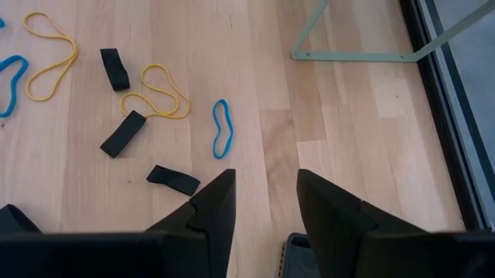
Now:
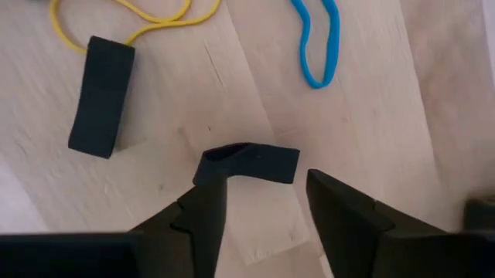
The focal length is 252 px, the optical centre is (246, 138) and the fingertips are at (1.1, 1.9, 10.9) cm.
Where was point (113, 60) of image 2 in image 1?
[137, 120]
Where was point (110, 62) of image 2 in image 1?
[135, 121]
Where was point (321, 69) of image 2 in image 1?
[221, 151]
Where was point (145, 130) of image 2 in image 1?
[136, 153]
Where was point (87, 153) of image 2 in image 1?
[107, 152]
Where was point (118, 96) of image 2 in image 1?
[132, 134]
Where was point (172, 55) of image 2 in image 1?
[160, 127]
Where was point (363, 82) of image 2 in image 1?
[239, 162]
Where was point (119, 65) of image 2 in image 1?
[138, 123]
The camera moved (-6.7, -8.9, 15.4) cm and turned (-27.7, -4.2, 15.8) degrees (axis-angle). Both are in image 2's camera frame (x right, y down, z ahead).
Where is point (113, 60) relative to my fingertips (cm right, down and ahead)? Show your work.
Same point in image 1: (137, 120)
Lens distortion: small
With the camera's turn undone = (137, 120) rotated by (27.7, 4.2, -15.8) degrees = (127, 21)
Parallax in y = 21 - 60 = -39 px
Pixels from centre = 21 - 138 = -117 px
Depth = (focal length * move down - pixels from centre * move ahead) / parallax = (252 * (-8.9) - (-117) * 15.4) / (-39) = (-2242.8 - (-1801.8)) / (-39) = -441 / (-39) = 11.3 cm
Right of the camera = (x - centre x) * depth / focal length = (113 - 246) * 11.3 / 252 = -6.0 cm
Down from the camera = (y - centre y) * depth / focal length = (60 - 138) * 11.3 / 252 = -3.5 cm
From the fingertips = (right, down, depth) - fingertips = (-6.0, -3.5, 11.3) - (1.1, 1.9, 10.9) = (-7.1, -5.4, 0.4) cm
If I closed now, would that point be between the fingertips? no
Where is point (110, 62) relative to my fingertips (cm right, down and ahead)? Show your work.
Same point in image 1: (135, 121)
Lens distortion: small
With the camera's turn undone = (135, 121) rotated by (27.7, 4.2, -15.8) degrees = (125, 23)
Parallax in y = 23 - 62 = -39 px
Pixels from centre = 23 - 138 = -115 px
Depth = (focal length * move down - pixels from centre * move ahead) / parallax = (252 * (-8.9) - (-115) * 15.4) / (-39) = (-2242.8 - (-1771)) / (-39) = -471.8 / (-39) = 12.1 cm
Right of the camera = (x - centre x) * depth / focal length = (110 - 246) * 12.1 / 252 = -6.5 cm
Down from the camera = (y - centre y) * depth / focal length = (62 - 138) * 12.1 / 252 = -3.6 cm
From the fingertips = (right, down, depth) - fingertips = (-6.5, -3.6, 12.1) - (1.1, 1.9, 10.9) = (-7.6, -5.5, 1.2) cm
If I closed now, would that point be between the fingertips? no
